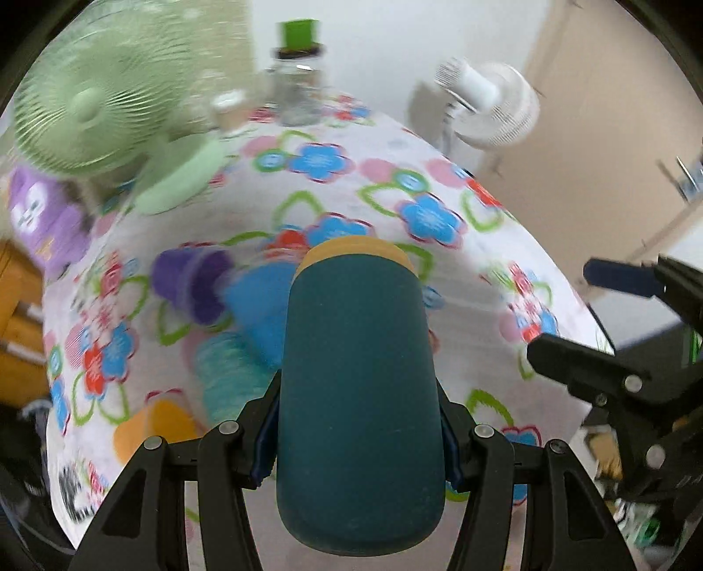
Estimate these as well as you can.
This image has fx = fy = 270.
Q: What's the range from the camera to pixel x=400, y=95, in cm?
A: The camera is 58.1 cm from pixel x=400, y=95.
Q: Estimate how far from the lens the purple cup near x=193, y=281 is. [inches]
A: Close to 7.5 in.
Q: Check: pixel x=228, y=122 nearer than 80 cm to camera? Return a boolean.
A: true
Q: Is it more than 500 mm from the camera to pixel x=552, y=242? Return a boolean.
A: true
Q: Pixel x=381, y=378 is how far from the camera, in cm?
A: Around 7.3 cm.
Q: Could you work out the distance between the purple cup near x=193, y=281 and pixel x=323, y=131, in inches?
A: It's about 12.7 in.
